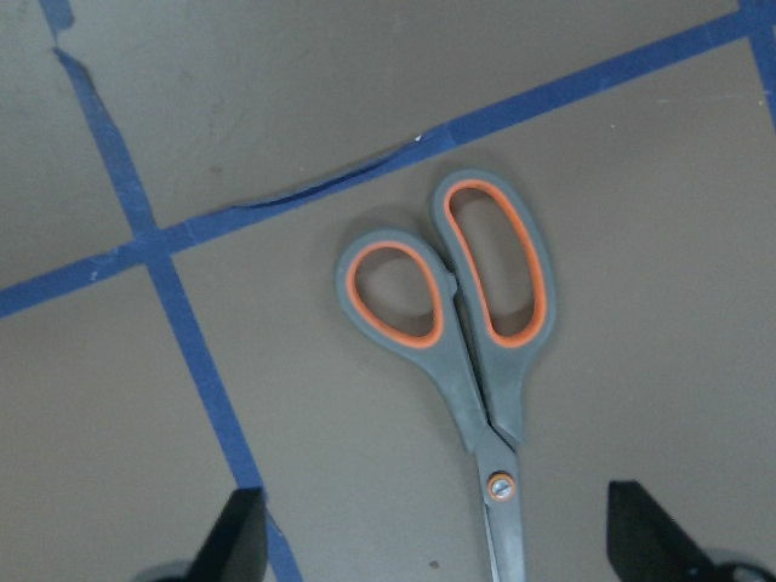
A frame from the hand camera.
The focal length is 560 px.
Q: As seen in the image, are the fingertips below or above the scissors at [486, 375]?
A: Below
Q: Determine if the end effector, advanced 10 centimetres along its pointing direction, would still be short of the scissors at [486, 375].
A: No
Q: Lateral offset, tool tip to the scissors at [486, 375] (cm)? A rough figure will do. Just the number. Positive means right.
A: +2
